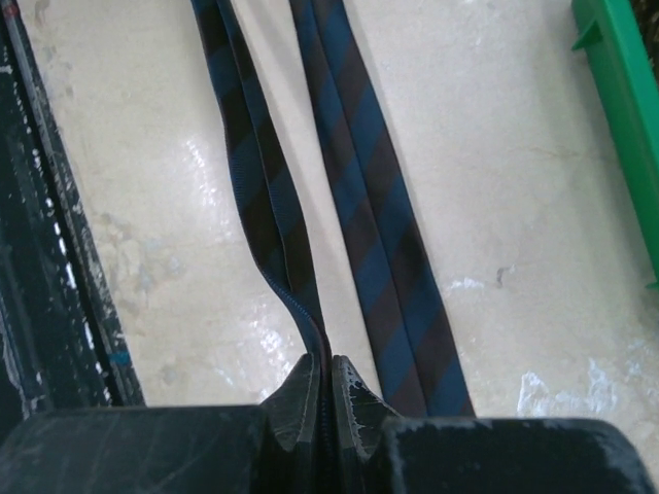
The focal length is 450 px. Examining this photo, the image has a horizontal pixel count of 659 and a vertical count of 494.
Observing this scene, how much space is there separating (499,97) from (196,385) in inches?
10.95

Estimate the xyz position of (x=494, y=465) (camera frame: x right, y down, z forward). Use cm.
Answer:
(1.2, 1.5, 3.1)

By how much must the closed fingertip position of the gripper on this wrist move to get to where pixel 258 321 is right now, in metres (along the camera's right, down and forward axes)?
(-0.047, 0.013, 0.156)

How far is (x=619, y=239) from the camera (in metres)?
0.27

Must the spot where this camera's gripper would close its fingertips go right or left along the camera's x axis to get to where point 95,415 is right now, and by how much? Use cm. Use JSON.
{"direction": "left", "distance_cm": 1.7}

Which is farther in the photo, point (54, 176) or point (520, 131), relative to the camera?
point (54, 176)

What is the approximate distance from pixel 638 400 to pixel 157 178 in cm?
34.4

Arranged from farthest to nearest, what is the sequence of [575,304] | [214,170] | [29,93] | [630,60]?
[29,93] → [214,170] → [575,304] → [630,60]

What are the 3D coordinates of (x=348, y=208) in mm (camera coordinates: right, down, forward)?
(12, -25, 293)

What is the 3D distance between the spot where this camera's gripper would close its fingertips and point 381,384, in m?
0.15

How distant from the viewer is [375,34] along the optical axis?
0.986ft

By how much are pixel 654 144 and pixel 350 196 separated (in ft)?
0.54

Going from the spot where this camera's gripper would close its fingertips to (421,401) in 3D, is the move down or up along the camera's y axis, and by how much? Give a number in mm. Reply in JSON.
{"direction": "down", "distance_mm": 59}

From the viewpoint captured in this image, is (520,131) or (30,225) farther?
(30,225)

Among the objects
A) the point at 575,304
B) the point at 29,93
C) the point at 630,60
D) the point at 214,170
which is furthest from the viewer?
the point at 29,93

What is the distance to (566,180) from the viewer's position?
10.82 inches

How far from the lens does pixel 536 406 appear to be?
27.0 centimetres

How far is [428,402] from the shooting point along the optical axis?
27.7cm

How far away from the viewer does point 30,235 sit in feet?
1.08

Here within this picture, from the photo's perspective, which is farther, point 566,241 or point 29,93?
point 29,93

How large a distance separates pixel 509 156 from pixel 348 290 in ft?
0.44

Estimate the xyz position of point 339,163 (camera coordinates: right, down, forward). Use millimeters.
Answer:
(6, -55, 295)

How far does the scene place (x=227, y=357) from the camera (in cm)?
30.4

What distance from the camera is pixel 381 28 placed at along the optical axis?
300 mm

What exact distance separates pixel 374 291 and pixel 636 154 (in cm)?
17.0

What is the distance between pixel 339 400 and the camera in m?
0.10

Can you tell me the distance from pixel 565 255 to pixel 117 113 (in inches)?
12.71
